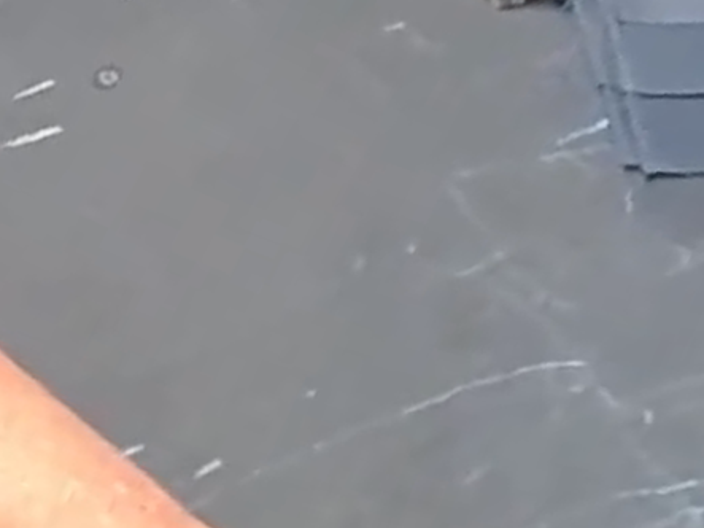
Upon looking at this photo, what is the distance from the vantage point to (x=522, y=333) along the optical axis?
477 mm

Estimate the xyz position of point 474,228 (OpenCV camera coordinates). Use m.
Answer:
(0.051, -0.015, 0.518)

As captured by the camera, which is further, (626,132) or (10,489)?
(626,132)

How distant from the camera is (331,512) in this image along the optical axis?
1.416 ft

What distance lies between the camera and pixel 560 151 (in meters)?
0.544

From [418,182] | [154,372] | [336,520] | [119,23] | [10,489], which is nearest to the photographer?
[10,489]

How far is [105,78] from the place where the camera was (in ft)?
1.916

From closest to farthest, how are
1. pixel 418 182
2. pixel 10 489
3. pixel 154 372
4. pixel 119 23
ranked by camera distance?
pixel 10 489 < pixel 154 372 < pixel 418 182 < pixel 119 23

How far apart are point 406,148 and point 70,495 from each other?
26.5cm

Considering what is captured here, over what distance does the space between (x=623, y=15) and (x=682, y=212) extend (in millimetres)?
109

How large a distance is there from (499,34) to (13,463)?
0.357 m

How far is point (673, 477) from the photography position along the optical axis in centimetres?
43.4

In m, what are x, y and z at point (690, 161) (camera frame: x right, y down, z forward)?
(0.146, -0.044, 0.534)

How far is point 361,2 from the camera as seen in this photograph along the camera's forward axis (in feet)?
2.054

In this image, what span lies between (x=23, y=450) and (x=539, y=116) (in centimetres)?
30.2

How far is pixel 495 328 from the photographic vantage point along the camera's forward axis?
1.574 feet

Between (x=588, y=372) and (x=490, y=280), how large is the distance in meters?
0.058

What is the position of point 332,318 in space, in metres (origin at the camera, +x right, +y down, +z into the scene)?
(-0.007, 0.021, 0.492)

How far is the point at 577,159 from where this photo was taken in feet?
1.773

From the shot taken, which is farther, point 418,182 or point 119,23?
point 119,23

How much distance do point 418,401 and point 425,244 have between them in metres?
0.079

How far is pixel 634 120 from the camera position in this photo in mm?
548

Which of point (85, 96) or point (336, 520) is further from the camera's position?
point (85, 96)
